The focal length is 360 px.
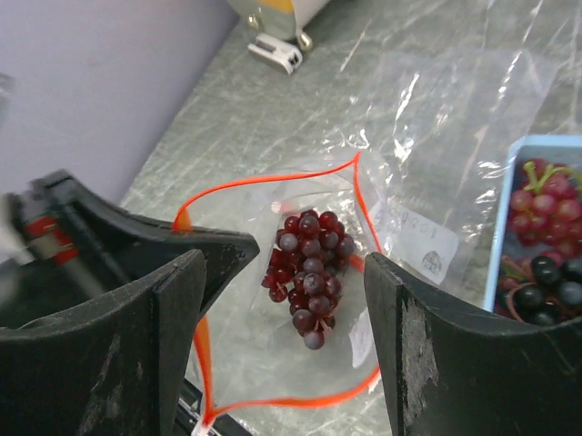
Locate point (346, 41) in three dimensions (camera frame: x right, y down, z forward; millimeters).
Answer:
(76, -276, 563)

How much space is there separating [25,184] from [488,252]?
24.76 inches

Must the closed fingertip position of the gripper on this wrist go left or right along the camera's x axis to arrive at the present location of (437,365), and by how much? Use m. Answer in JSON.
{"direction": "right", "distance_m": 0.031}

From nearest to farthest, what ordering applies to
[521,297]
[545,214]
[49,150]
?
[521,297] < [545,214] < [49,150]

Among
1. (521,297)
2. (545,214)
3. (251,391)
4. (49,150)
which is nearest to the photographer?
(521,297)

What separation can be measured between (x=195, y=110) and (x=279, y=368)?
1.519 ft

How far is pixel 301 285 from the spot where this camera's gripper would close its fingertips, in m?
0.215

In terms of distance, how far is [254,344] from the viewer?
0.422 m

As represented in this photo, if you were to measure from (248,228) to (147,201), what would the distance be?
8.39 inches

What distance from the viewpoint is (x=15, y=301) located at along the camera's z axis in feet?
0.467

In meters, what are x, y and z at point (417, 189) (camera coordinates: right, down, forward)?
(0.141, -0.031, 0.421)

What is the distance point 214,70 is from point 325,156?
1.062 feet

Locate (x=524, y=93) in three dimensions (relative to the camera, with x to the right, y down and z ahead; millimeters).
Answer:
(267, -145, 417)

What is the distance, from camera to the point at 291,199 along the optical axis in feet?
1.584

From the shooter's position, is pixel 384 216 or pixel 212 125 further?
pixel 212 125

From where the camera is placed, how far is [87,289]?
0.151 meters

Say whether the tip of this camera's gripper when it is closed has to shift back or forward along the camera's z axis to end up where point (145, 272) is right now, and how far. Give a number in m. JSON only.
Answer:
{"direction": "forward", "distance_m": 0.036}

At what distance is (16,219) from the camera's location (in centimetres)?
14.0

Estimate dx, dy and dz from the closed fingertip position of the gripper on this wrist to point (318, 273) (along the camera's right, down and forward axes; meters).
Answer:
(0.023, 0.039, 0.196)

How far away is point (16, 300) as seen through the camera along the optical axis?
0.142 m

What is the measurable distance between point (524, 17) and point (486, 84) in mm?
110

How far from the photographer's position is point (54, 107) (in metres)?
0.524

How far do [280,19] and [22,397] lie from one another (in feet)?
1.896

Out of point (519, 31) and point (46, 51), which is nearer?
point (519, 31)

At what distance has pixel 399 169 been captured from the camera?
0.440m

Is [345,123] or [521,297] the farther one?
[345,123]

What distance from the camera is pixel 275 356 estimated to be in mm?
407
